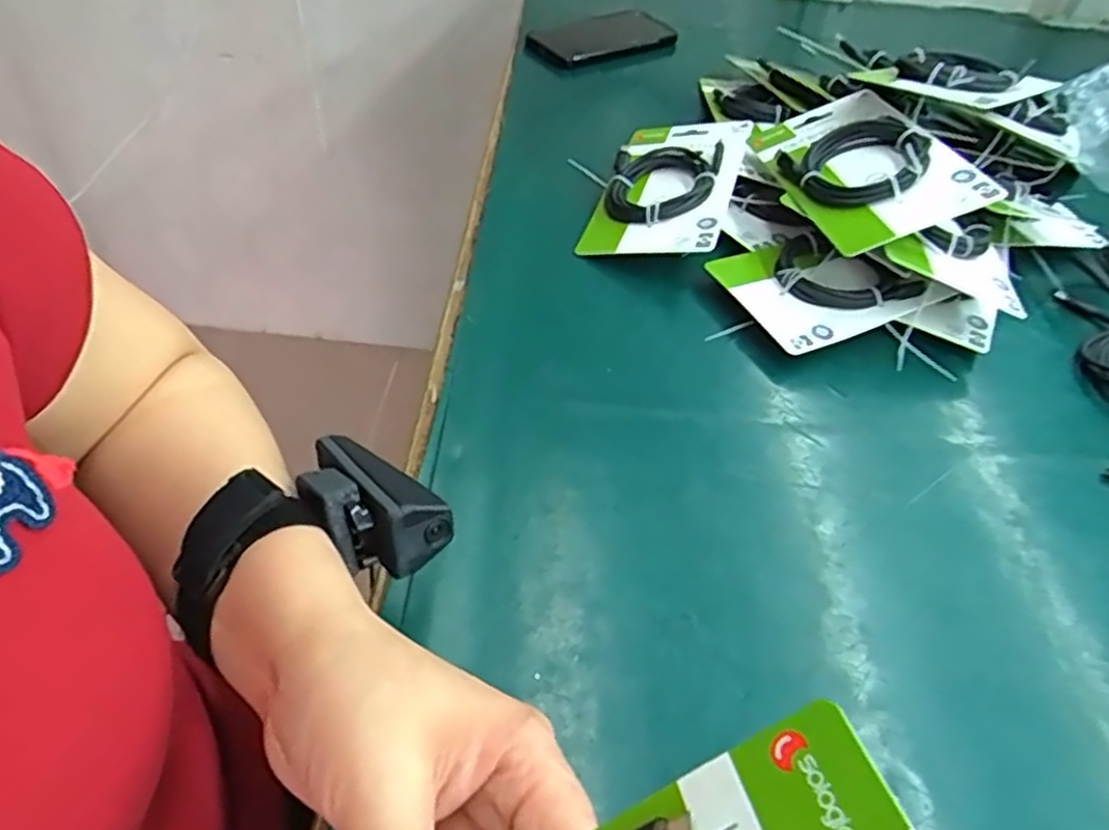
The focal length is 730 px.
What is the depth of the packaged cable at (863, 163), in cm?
50.8
